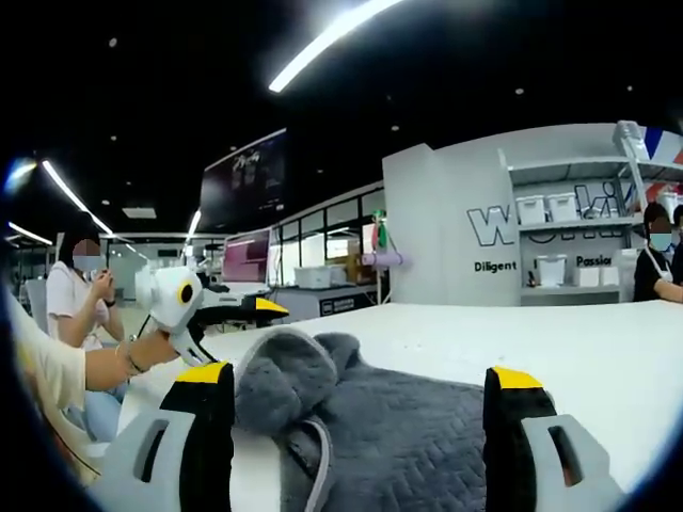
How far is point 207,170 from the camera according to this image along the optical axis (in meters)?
0.895

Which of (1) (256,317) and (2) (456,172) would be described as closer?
(1) (256,317)

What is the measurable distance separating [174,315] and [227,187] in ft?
2.800

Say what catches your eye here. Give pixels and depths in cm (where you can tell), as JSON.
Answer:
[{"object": "towel", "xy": [396, 438], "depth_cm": 18.2}, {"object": "seated person", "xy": [85, 305]}]

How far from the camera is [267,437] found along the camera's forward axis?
18.3cm

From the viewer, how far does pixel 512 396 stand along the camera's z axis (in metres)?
0.067

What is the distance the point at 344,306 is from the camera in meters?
2.575

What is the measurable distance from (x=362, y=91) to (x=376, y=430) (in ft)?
8.811

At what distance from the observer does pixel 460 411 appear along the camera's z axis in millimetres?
211

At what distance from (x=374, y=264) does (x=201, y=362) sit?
2252 mm

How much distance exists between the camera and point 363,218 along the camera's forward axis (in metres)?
4.191

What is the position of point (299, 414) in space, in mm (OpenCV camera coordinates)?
(-64, 170, 215)

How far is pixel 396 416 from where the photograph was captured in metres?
0.224

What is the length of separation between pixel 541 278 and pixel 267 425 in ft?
7.304

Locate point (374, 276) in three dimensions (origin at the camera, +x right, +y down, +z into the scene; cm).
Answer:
(25.8, 13.4, 304.1)

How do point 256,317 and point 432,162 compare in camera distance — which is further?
point 432,162

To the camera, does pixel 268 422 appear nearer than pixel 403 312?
Yes

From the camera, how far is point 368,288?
284.2cm
